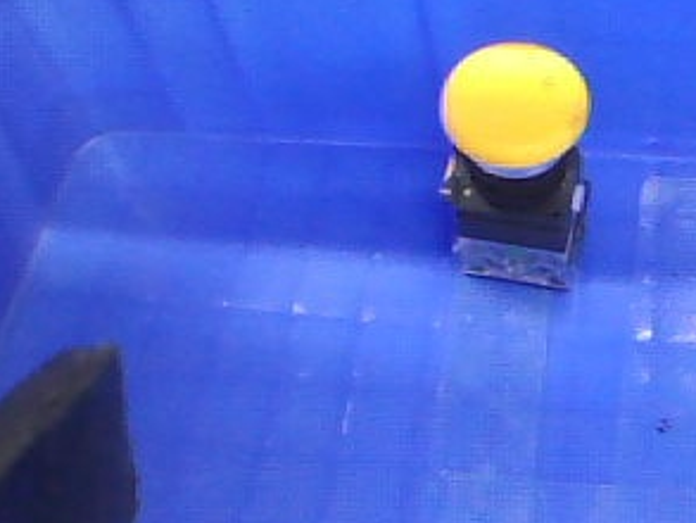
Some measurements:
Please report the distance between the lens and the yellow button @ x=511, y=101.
30.2 centimetres
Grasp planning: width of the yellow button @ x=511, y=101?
3.8 centimetres
